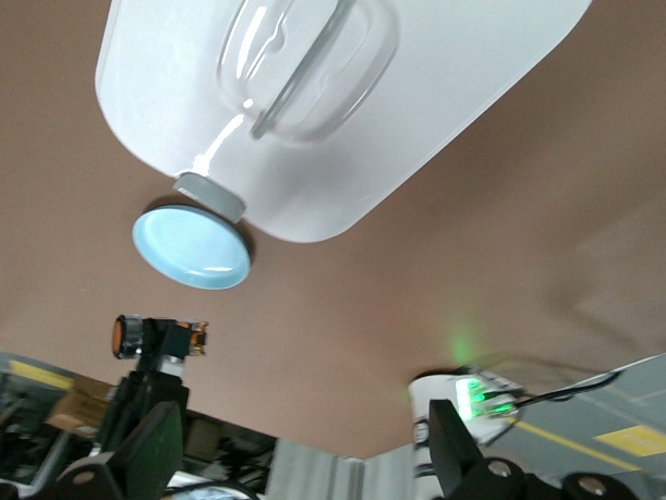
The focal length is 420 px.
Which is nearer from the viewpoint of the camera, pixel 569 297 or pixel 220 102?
pixel 220 102

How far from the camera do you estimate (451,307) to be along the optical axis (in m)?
0.71

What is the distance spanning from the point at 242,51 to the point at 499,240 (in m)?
0.43

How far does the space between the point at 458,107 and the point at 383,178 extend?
0.08 meters

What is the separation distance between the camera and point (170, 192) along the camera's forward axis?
0.61 metres

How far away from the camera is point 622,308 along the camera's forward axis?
0.65 meters

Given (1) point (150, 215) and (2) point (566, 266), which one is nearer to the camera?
(2) point (566, 266)

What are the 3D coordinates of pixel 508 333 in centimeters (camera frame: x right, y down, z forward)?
(31.3, 15.0, 74.7)

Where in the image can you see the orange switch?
(129,337)

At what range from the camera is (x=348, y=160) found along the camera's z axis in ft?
1.12

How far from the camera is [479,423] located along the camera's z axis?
0.81 metres

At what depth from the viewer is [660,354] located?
72.6cm

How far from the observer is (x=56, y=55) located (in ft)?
1.56

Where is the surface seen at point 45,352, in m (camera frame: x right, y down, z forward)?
(-0.786, 0.280, 1.138)

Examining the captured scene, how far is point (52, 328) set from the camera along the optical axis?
1019mm

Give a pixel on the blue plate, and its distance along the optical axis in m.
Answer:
[190, 245], 0.697 m

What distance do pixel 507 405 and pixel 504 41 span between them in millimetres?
774

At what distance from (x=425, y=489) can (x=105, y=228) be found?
0.72 metres

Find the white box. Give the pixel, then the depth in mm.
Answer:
(418, 111), 302 mm
